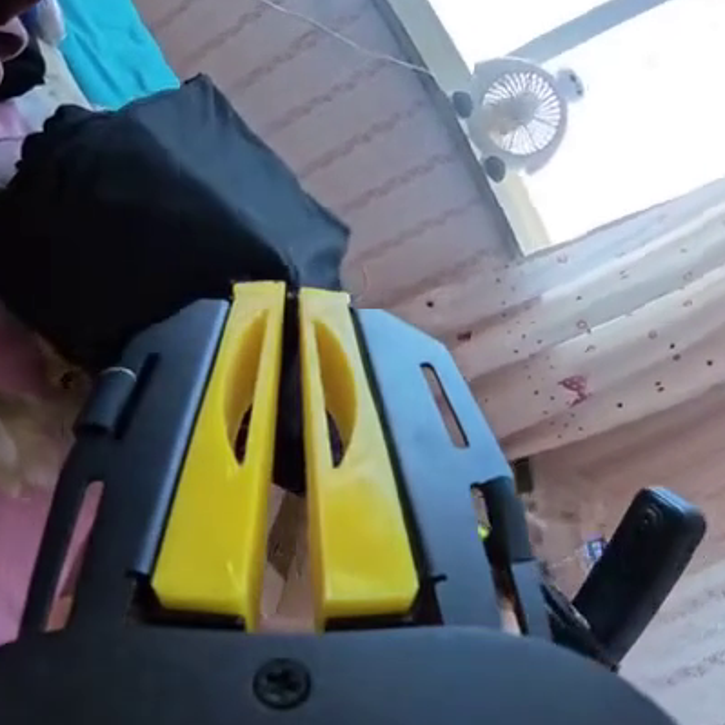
Depth of pixel (x=22, y=89) from the viewer, in meters?
0.36 m.
Depth of pixel (x=567, y=431) from the viewer, in meters?
1.49 m.
Depth of pixel (x=487, y=62) from the viewer, in meters?
1.23 m.
Depth of pixel (x=627, y=4) from the viewer, in meters?
1.19 m.
Depth of pixel (x=389, y=151) from the viewer, in meters?
1.37 m.
Depth of pixel (x=493, y=189) from the viewer, in meters?
1.37 m.
How far into the scene is pixel (x=108, y=9), counting from the camera, in meters?
0.56 m.
